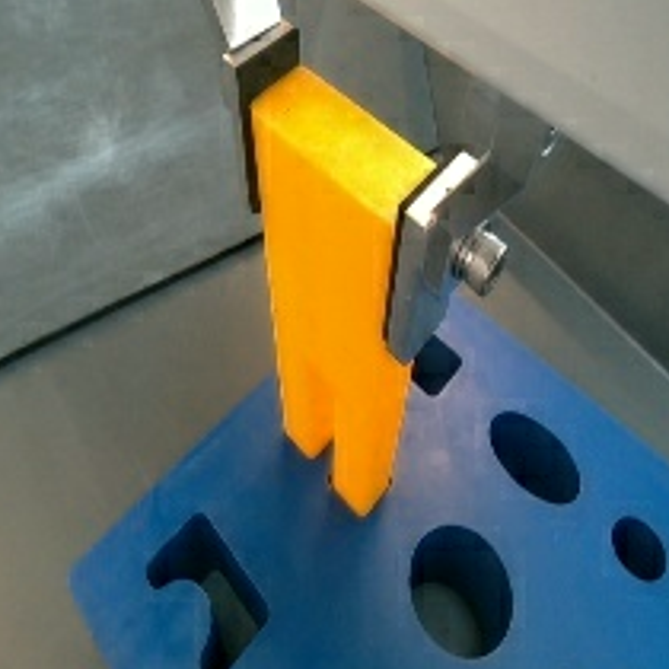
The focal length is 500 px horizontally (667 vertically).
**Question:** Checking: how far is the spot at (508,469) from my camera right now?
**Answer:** about 28.1 centimeters

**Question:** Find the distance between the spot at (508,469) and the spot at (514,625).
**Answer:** about 8.7 centimeters

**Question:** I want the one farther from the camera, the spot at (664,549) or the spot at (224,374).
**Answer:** the spot at (224,374)

